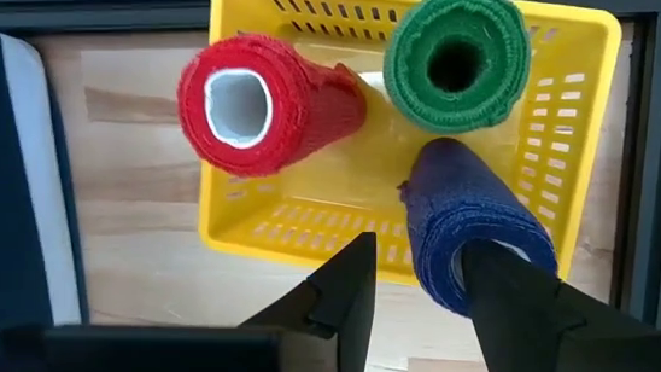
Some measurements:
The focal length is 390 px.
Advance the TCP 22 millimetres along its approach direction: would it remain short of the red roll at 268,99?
no

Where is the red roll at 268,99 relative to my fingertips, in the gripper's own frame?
42 millimetres left / 39 millimetres up / 11 millimetres forward

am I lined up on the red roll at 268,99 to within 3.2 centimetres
no

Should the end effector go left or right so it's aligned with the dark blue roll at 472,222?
right

